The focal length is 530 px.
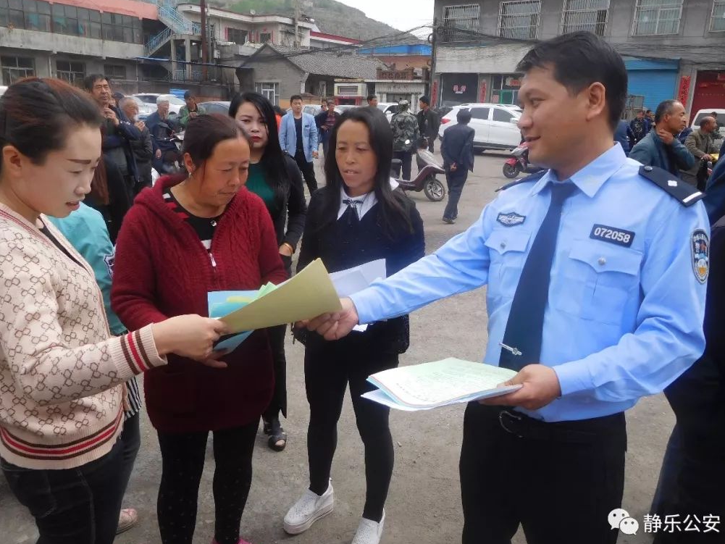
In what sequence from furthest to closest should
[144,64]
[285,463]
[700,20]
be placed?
[144,64], [700,20], [285,463]

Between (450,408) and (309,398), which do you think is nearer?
(309,398)

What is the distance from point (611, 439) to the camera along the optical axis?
132 centimetres

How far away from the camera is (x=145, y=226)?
1.66 m

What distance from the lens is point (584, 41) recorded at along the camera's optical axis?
1.26 m

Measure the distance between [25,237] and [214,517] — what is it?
1604 mm

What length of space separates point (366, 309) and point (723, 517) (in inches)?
45.4

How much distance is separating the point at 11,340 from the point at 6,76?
3472 cm

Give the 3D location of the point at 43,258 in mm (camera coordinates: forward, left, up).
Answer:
(1168, 705, 31)

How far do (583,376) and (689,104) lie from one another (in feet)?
85.9

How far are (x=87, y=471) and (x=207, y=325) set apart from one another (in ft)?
1.68

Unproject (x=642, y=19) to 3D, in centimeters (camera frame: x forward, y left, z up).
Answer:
(2302, -1205, 1090)

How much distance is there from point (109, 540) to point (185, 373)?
49cm

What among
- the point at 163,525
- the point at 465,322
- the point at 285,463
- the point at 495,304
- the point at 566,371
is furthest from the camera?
the point at 465,322

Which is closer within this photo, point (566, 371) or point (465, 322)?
point (566, 371)

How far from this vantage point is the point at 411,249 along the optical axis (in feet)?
7.04

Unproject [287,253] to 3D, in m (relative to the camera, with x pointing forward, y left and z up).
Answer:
(2.98, 0.42, 0.11)

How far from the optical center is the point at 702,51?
71.4 feet

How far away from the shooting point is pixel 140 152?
15.5 feet

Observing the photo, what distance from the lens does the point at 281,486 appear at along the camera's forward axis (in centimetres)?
255

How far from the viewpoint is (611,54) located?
1.27 m

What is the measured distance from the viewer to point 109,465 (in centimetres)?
140

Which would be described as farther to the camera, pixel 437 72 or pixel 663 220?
pixel 437 72
